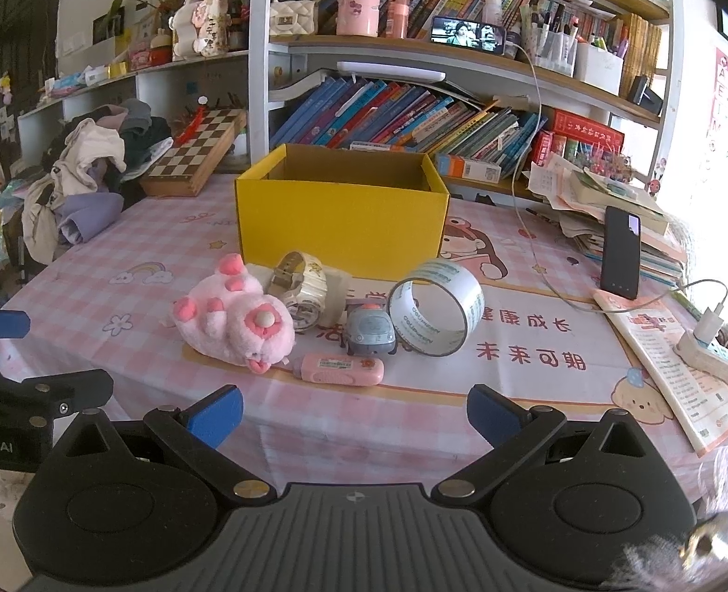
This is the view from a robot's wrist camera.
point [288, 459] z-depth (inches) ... 11
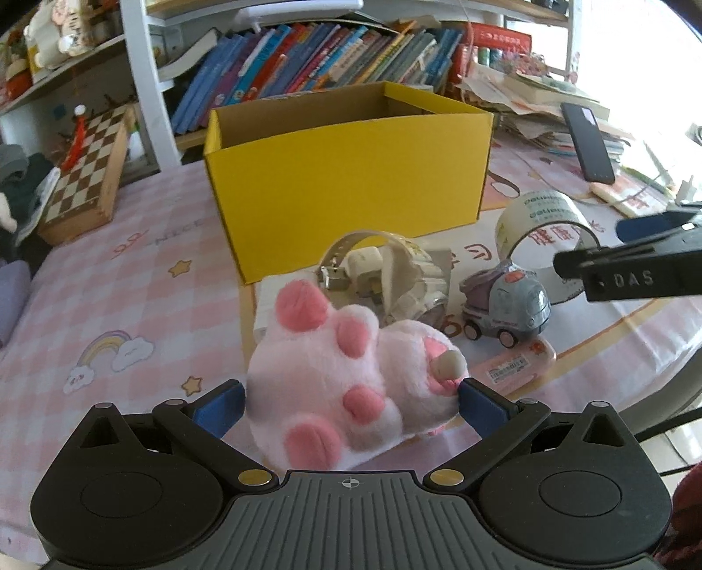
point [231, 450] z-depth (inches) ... 3
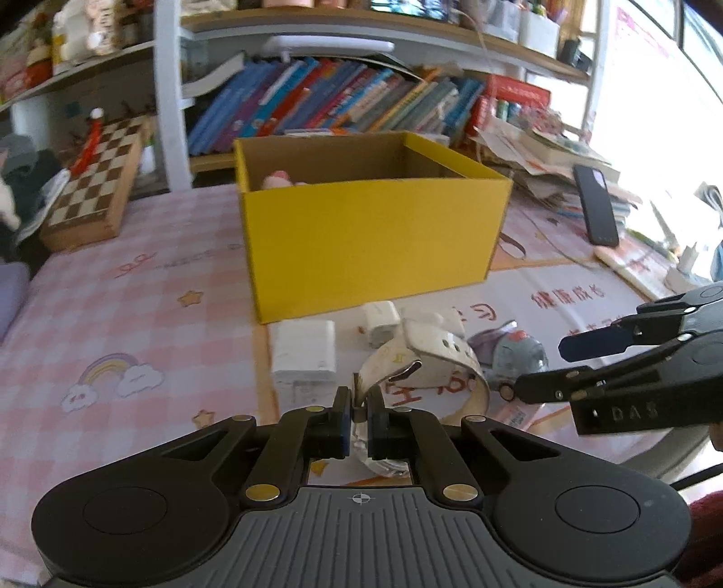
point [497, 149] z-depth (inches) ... 22
